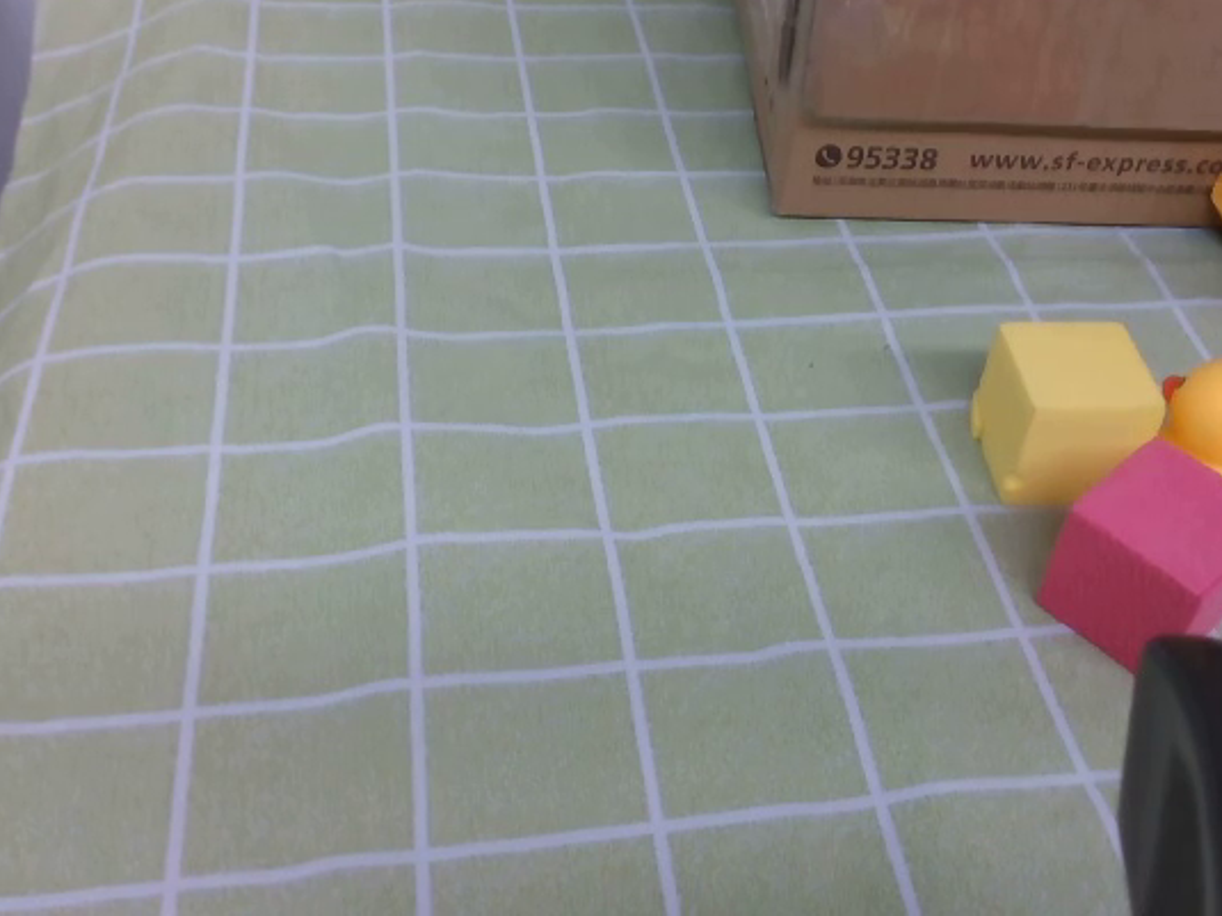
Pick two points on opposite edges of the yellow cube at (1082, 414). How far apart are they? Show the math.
Real span ≈ 5.3 cm
Opposite edges: (971, 414), (1163, 414)
Apparent span = 1163 - 971 = 192 px
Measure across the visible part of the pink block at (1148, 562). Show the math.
Real span ≈ 5.0 cm
Opposite edges: (1097, 646), (1207, 469)
Apparent span = sqrt((1207 - 1097)^2 + (646 - 469)^2) = 208 px
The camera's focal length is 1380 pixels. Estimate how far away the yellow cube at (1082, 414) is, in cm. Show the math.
Distance from the camera = focal length * real span / apparent span = 1380 * 5.3 / 192 = 38.1 cm
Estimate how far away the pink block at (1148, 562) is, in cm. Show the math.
Distance from the camera = focal length * real span / apparent span = 1380 * 5.0 / 208 = 33.2 cm
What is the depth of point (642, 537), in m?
0.351
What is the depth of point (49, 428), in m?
0.358
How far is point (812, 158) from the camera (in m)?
0.447
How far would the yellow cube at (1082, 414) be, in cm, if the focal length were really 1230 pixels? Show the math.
Distance from the camera = focal length * real span / apparent span = 1230 * 5.3 / 192 = 34.0 cm
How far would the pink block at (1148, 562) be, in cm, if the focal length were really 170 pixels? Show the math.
Distance from the camera = focal length * real span / apparent span = 170 * 5.0 / 208 = 4.1 cm
